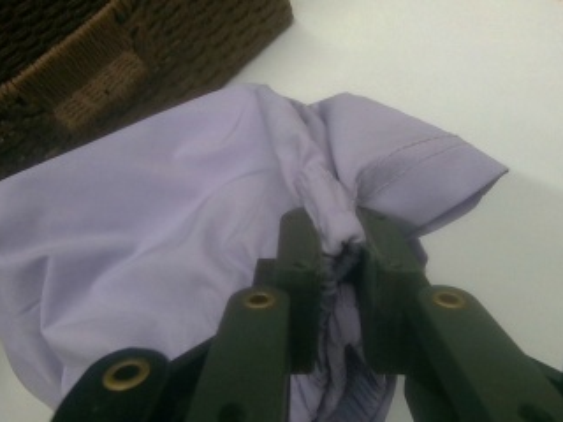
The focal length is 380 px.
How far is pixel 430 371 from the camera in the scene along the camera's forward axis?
0.063 metres

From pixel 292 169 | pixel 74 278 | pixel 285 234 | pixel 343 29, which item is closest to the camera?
pixel 285 234

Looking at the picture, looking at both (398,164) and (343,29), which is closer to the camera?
(398,164)

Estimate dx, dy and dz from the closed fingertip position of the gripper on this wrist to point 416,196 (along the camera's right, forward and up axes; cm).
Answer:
(2.7, 0.3, 1.1)

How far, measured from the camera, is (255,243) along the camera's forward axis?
0.140 metres

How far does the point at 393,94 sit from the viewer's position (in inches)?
11.51

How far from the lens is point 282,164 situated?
14.5cm

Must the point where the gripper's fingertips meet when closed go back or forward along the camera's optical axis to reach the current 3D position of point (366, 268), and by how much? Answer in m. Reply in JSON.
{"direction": "back", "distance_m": 0.030}

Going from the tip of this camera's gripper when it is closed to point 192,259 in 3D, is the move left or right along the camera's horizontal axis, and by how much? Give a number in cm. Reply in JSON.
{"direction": "left", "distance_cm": 4.8}

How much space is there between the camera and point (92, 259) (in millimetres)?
168

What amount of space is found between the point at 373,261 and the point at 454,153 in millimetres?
50

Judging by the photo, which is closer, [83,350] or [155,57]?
[83,350]

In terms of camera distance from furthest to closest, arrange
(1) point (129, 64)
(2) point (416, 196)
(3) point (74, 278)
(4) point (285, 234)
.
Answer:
(1) point (129, 64) → (3) point (74, 278) → (2) point (416, 196) → (4) point (285, 234)

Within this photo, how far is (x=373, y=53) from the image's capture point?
322 millimetres

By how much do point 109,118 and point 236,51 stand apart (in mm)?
128

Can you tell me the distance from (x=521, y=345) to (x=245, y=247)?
0.148m

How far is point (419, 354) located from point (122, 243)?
0.140 meters

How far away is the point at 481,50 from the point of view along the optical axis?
28.4 cm

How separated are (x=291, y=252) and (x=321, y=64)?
0.962 feet

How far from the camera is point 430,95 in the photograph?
0.279 meters

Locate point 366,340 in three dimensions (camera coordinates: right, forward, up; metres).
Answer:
(0.017, 0.077, -0.026)

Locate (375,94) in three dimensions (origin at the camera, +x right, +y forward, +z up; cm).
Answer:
(7.4, 29.8, 9.2)

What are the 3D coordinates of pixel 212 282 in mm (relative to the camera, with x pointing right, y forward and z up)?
(-24, 137, -25)

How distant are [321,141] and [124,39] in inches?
8.60

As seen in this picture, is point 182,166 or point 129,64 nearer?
point 182,166

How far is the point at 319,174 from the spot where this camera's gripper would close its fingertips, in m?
0.020

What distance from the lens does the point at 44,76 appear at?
10.51 inches
